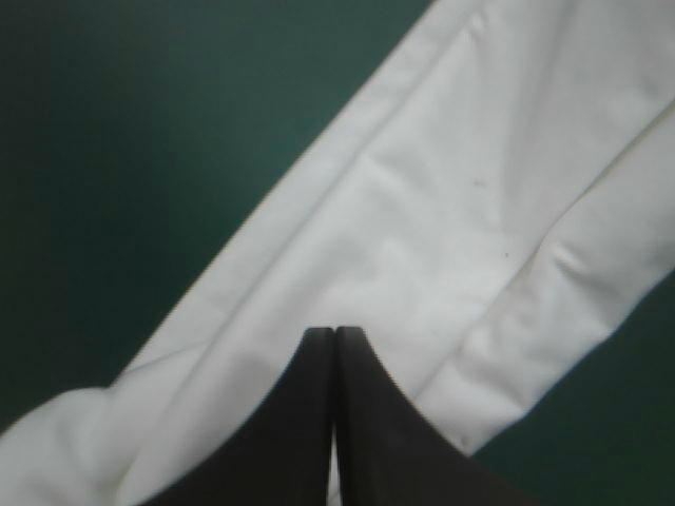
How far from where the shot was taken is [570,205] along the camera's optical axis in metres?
0.202

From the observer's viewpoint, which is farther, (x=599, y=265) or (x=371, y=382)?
(x=599, y=265)

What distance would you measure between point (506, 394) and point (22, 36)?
225mm

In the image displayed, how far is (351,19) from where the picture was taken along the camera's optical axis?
0.201m

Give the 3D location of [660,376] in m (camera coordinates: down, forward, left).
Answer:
(0.060, 0.211, -0.131)

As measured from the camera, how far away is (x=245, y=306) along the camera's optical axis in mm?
196

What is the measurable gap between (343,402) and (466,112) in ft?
0.476

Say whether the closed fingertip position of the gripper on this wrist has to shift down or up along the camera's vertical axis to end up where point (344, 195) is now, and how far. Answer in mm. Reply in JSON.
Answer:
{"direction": "up", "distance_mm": 44}

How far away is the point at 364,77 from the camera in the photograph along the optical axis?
20.2 centimetres

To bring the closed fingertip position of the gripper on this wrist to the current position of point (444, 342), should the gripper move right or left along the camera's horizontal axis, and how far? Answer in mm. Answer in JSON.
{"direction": "right", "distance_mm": 41}

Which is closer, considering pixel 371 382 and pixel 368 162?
pixel 371 382

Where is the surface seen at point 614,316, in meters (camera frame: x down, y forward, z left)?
(0.035, 0.203, -0.108)

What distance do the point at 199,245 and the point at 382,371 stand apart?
0.403ft

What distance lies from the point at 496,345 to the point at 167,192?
0.137 m

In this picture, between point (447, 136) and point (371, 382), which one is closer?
point (371, 382)

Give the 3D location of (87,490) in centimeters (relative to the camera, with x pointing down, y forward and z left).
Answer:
(9.8, 19.5, 9.1)

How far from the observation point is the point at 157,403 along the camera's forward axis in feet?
0.647

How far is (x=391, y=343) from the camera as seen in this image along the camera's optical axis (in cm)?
19.7

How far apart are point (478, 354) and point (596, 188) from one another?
79mm

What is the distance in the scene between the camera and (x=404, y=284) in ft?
0.653

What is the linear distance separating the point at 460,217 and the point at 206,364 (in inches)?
4.38

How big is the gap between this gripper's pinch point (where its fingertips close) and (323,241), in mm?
80

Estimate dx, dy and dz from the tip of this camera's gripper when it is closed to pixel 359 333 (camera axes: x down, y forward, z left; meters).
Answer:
(-0.009, -0.008, -0.004)

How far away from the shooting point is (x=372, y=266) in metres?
0.199

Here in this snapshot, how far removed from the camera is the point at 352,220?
0.197 metres
